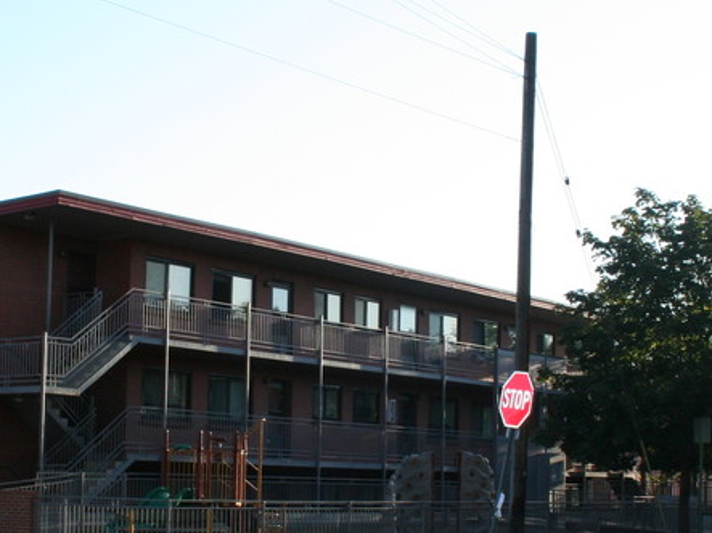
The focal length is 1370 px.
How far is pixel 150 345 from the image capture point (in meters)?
33.5

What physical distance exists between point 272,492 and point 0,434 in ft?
24.9

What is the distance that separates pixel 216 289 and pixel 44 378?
26.0 feet

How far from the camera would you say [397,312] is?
142 ft

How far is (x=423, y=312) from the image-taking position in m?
44.5

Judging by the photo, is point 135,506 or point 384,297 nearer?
point 135,506

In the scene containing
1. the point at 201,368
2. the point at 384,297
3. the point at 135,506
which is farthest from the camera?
the point at 384,297

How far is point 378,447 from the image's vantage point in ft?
131

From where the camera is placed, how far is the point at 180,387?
35.2 meters

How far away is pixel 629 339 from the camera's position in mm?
29844

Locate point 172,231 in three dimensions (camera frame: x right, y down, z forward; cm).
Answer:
(-451, -84, 3349)

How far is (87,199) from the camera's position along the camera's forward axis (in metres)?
31.0

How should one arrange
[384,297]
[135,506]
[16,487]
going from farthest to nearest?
[384,297], [16,487], [135,506]

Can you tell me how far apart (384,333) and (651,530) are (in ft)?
30.2

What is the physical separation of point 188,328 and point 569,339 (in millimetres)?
9256

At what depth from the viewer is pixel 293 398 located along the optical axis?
38692mm

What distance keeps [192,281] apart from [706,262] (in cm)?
1312

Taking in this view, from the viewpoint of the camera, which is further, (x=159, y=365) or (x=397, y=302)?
(x=397, y=302)

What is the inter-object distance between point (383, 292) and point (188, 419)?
1004 cm

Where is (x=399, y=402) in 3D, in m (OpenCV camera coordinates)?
(1.37, 4.31, 43.17)

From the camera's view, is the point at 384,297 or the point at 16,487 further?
the point at 384,297

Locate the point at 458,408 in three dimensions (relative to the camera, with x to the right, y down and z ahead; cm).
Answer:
(342, 475, 4555)

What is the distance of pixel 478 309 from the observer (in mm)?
47098
